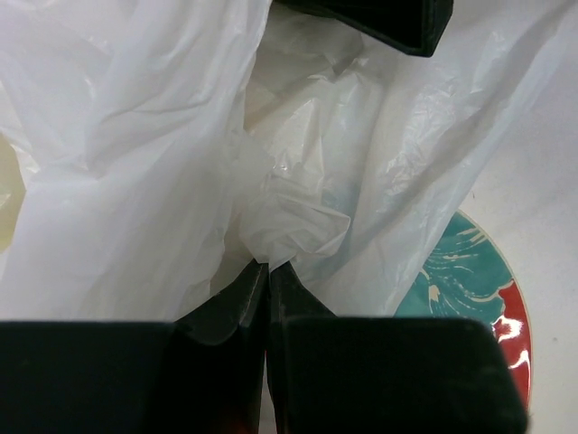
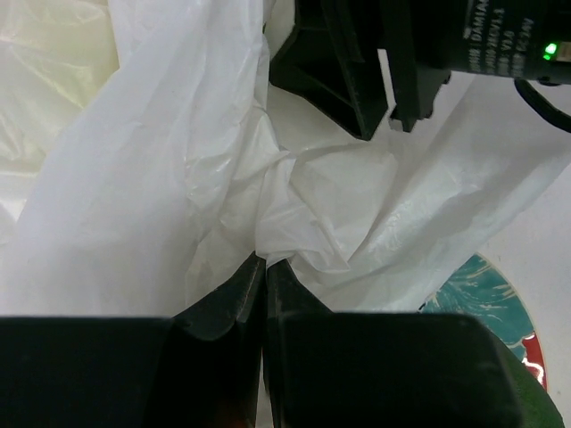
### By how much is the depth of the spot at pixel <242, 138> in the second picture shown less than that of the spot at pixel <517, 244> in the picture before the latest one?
2.7 inches

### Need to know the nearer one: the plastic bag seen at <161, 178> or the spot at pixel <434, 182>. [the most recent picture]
the plastic bag seen at <161, 178>

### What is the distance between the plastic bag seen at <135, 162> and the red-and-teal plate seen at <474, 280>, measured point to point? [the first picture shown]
approx. 7.8 inches

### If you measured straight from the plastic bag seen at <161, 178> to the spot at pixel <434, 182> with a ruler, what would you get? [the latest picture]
approx. 6.5 inches

